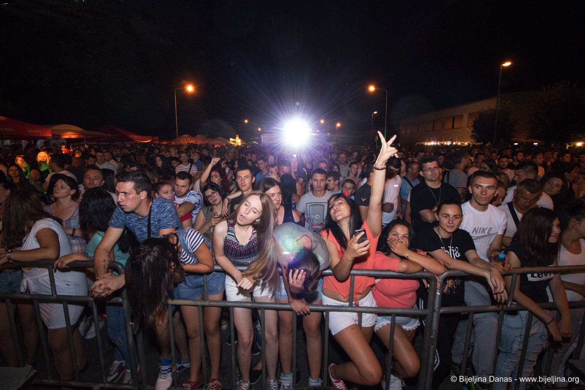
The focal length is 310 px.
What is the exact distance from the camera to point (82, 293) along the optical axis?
3367 mm

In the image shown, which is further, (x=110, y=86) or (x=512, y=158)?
(x=110, y=86)

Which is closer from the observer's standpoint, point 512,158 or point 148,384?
point 148,384

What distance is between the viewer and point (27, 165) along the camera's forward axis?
322 inches

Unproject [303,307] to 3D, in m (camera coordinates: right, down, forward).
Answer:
(0.10, 1.00, 2.75)

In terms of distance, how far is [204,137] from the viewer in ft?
102

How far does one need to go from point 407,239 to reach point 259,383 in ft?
7.67

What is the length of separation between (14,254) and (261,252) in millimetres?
2328

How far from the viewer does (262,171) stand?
27.5 ft

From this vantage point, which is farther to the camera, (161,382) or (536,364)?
(536,364)

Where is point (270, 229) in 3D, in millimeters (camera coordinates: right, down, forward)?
(-220, 351, 3135)

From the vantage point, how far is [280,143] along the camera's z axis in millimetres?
28922

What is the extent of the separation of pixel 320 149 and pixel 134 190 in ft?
64.6

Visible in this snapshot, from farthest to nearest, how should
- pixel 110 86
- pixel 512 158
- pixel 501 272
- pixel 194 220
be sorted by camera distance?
pixel 110 86 > pixel 512 158 > pixel 194 220 > pixel 501 272

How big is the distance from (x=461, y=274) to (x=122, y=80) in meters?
37.0

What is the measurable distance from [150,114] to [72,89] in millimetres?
8297

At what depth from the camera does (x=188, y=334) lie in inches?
126

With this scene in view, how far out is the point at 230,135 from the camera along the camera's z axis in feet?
192

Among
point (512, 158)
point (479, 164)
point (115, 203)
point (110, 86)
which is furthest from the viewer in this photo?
point (110, 86)

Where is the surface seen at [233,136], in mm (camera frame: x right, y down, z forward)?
(-11236, -11201, 59406)

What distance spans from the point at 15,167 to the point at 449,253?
849cm

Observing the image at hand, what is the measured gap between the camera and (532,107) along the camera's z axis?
35.9 m

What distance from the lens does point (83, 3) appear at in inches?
1035
